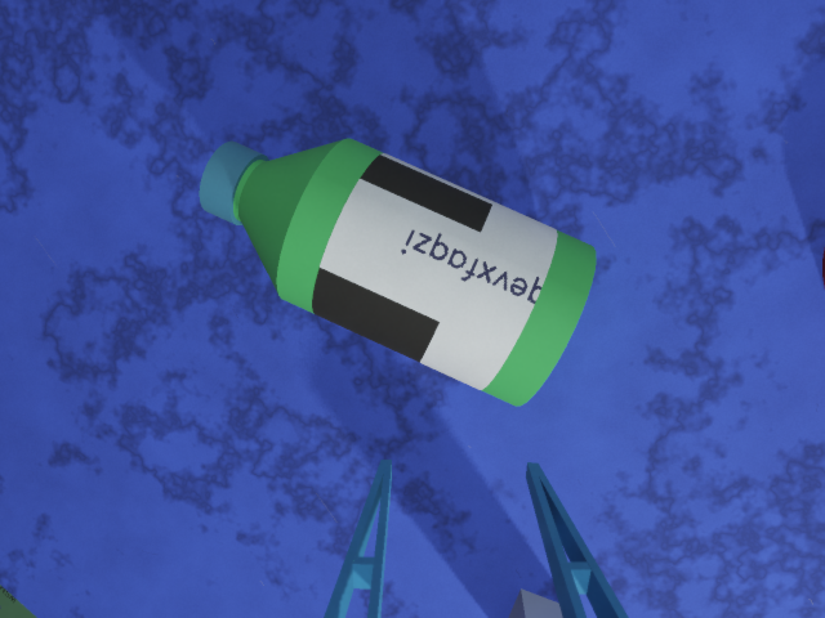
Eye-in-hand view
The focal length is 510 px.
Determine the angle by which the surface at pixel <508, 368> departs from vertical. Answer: Around 61 degrees
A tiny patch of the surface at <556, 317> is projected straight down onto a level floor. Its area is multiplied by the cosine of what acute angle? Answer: Around 12 degrees
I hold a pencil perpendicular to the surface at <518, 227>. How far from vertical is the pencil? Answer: Around 58 degrees
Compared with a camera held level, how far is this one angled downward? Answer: Around 80 degrees
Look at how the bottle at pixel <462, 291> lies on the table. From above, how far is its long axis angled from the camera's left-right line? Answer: Around 24 degrees
